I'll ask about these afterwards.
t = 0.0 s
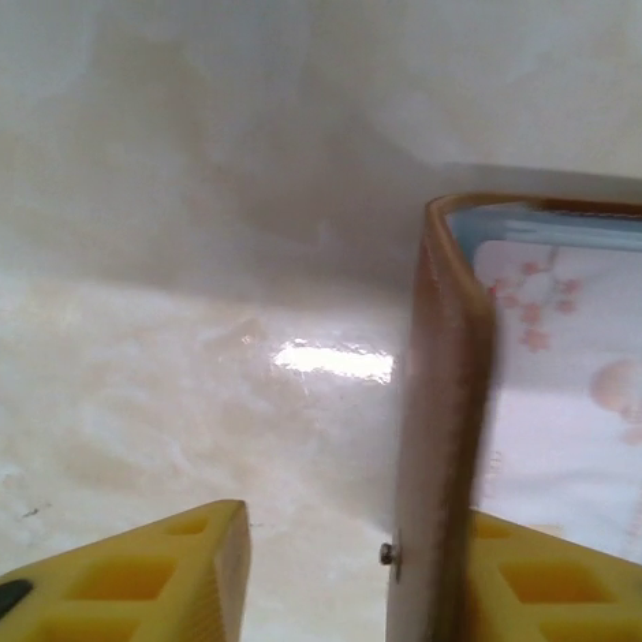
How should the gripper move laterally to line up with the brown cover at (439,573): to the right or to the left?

Right

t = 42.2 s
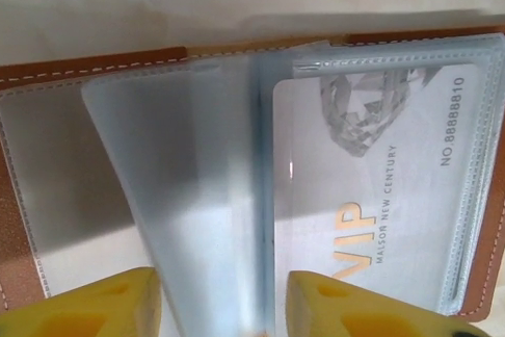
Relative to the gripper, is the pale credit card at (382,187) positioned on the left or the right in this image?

Right

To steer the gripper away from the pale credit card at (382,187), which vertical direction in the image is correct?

Down

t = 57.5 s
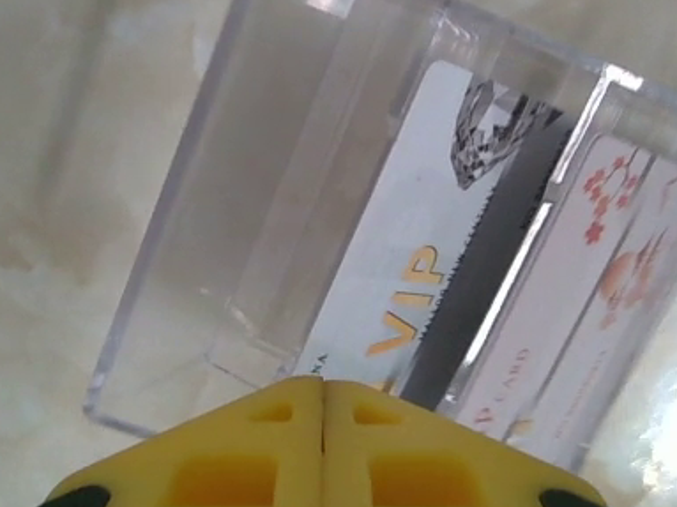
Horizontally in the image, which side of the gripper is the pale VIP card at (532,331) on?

Right

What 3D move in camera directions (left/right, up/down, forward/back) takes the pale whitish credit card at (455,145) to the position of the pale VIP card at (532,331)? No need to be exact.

2 cm to the right, 4 cm down, 1 cm forward

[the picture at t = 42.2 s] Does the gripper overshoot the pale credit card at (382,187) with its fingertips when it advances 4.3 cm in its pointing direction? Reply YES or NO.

YES

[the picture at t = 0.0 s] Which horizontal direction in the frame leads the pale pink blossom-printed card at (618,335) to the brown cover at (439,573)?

Left

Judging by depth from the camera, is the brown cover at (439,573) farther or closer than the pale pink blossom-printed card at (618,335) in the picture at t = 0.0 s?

Closer

